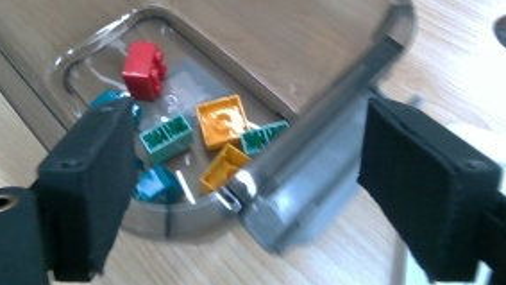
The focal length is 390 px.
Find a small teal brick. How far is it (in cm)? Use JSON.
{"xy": [167, 140], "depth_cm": 26.1}
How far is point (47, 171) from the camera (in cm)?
7.0
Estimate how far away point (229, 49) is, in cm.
32.0
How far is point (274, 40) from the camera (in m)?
0.276
